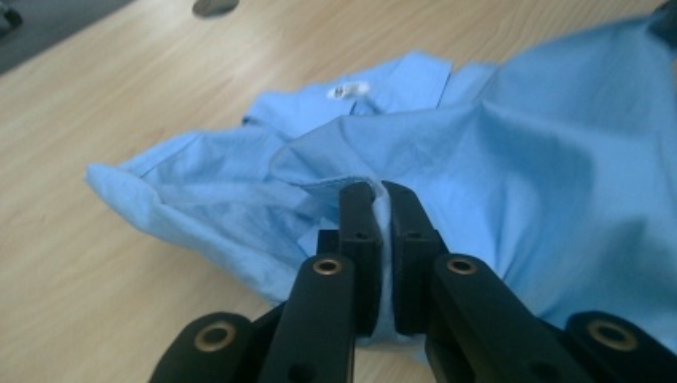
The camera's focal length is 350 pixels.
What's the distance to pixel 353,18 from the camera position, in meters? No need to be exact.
The camera is 0.32 meters from pixel 353,18.
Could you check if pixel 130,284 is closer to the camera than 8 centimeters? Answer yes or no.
no
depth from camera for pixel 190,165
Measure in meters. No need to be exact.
It's roughly 0.22 meters from the lens.
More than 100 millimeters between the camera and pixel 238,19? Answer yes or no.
yes
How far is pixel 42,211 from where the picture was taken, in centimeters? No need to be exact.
Pixel 42,211 sits about 24 centimeters away.
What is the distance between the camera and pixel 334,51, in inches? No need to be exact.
About 12 inches.
